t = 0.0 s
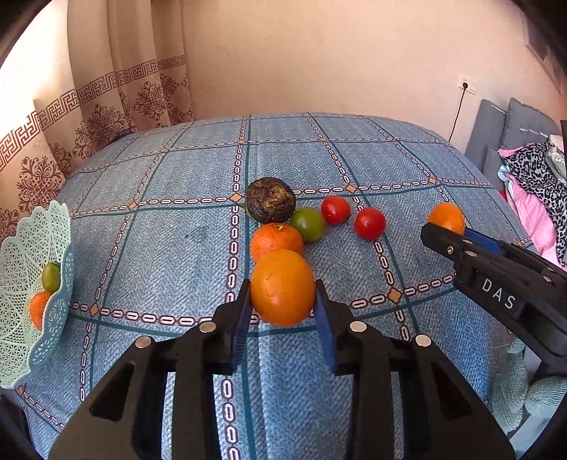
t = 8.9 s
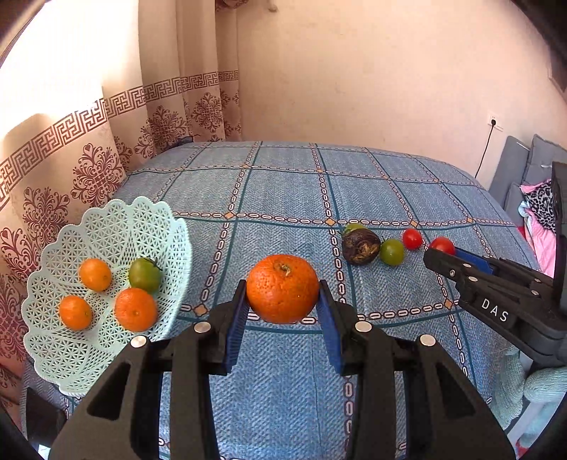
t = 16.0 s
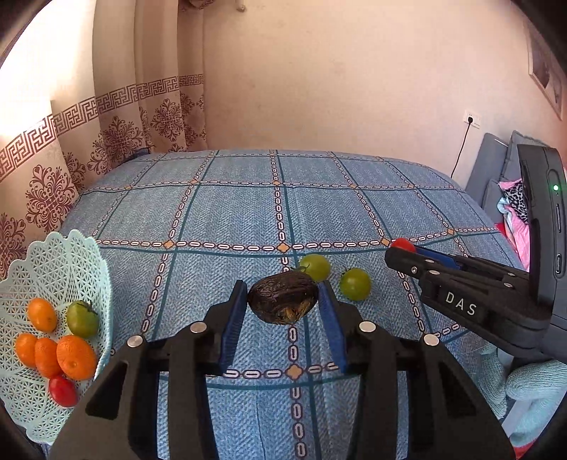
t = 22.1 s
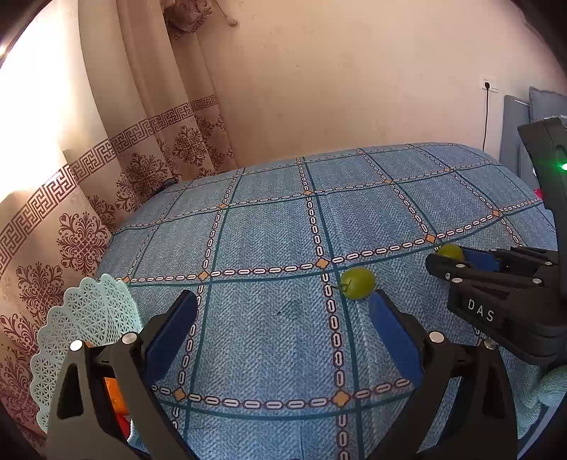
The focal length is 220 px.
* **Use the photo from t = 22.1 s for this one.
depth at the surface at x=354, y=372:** 128 millimetres
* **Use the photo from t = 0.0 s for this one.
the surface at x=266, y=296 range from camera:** 101 millimetres
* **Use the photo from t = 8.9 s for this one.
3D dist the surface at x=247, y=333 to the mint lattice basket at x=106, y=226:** 209 millimetres
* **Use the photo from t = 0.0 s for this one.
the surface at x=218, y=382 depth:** 110 millimetres
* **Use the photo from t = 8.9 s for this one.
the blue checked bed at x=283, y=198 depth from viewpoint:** 298 millimetres
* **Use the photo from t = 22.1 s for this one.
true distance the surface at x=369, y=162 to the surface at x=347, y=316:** 292 millimetres
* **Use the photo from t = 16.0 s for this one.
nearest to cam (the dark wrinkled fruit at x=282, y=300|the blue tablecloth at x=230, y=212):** the dark wrinkled fruit
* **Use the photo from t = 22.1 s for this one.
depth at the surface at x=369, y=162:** 356 millimetres
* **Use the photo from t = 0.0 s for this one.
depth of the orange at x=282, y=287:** 101 millimetres
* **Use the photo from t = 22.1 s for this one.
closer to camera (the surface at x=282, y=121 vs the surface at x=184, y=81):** the surface at x=184, y=81
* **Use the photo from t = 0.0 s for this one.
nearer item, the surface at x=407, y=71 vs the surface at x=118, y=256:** the surface at x=118, y=256
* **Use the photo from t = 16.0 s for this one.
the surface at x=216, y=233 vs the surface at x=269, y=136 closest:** the surface at x=216, y=233
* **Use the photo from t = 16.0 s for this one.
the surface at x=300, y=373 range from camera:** 138 millimetres
